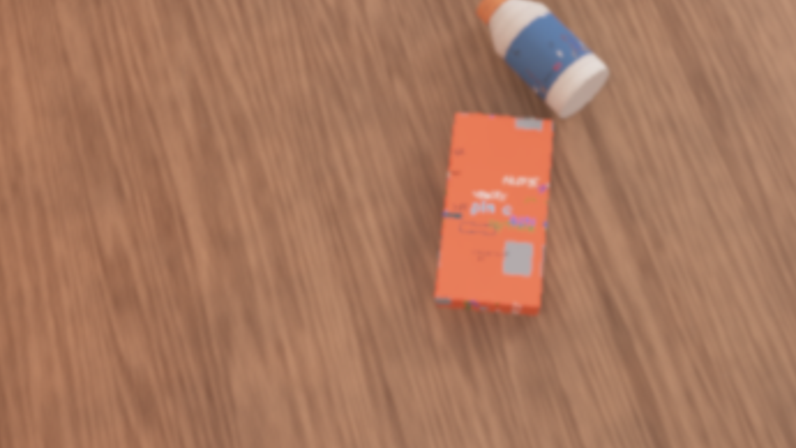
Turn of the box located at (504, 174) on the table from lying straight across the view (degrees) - 83°
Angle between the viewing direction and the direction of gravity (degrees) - 18°
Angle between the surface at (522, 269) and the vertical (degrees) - 90°
